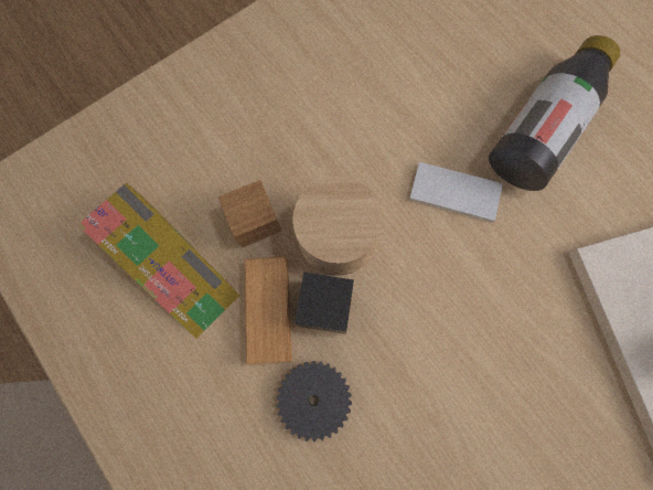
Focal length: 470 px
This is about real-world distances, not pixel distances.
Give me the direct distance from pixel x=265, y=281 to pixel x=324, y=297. About 4.9 cm
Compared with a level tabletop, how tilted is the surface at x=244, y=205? About 0°
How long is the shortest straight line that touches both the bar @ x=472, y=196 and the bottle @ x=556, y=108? About 0.6 cm
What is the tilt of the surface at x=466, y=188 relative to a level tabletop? About 0°
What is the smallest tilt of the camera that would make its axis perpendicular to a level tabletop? About 13°
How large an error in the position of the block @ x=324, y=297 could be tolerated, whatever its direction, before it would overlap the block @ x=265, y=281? About 0.6 cm
